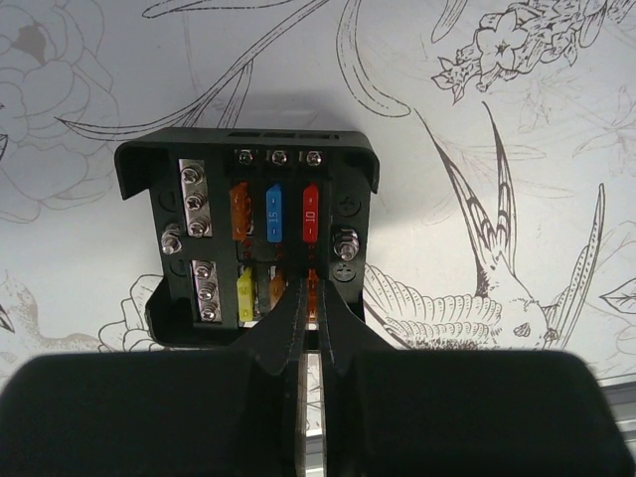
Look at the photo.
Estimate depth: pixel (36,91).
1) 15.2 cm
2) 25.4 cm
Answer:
1)
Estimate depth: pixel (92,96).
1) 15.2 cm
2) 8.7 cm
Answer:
1)
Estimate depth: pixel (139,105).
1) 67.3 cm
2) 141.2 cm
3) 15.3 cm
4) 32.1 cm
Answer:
3)
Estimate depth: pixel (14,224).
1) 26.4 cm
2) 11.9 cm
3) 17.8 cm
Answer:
3)
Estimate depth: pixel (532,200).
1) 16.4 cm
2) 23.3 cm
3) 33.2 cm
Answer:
1)
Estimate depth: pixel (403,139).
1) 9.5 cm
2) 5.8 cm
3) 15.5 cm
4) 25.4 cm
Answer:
3)
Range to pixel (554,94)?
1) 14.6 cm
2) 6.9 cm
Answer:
1)
